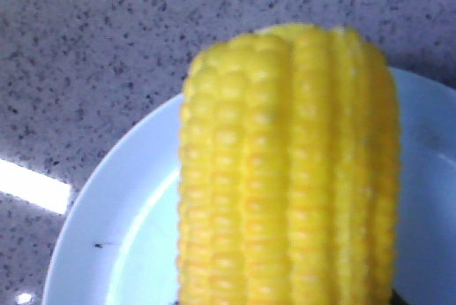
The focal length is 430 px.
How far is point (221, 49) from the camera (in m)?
0.10
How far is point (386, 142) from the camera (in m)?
0.09
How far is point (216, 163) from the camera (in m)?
0.09
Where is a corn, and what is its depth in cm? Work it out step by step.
Pixel: (291, 130)
Opposite edges: (180, 222), (394, 226)
Apparent size = sqrt((394 - 180)**2 + (226 - 222)**2) = 214 px
Real size ~ 4.7 cm
Depth = focal length * real size / apparent size = 430 * 4.7 / 214 = 9.4 cm
